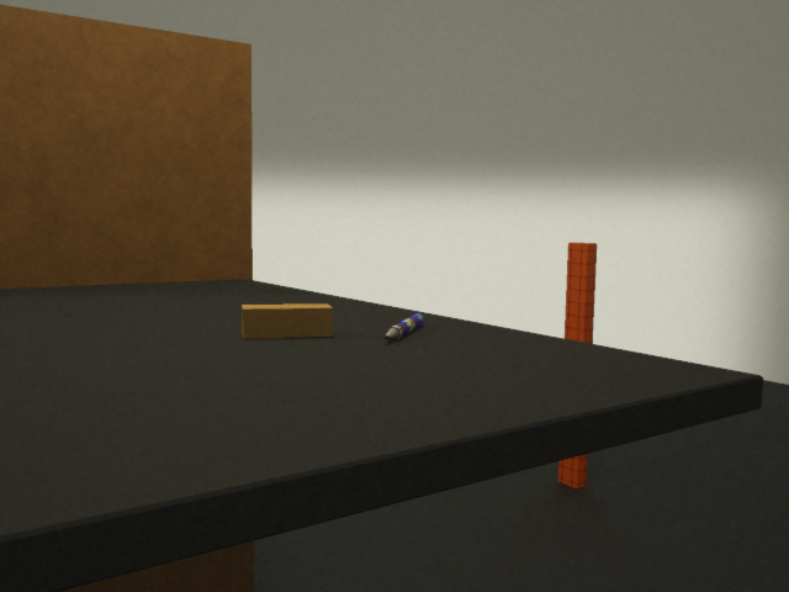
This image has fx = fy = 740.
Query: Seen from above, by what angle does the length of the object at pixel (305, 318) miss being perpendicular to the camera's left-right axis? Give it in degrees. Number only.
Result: 76
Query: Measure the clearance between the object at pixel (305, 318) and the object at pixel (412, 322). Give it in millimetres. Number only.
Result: 60
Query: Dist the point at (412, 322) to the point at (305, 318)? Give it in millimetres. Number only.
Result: 126
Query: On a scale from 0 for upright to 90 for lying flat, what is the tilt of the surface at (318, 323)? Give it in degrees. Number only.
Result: 0
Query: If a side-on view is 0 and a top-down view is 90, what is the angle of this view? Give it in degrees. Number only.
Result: 6
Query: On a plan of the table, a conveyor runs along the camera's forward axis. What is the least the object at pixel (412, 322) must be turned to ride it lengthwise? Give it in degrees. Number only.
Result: 15
